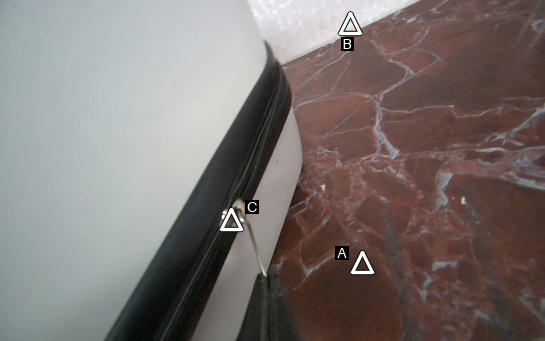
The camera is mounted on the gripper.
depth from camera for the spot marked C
About 8.7cm
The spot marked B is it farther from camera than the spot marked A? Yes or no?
Yes
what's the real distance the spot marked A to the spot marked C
About 11.9cm
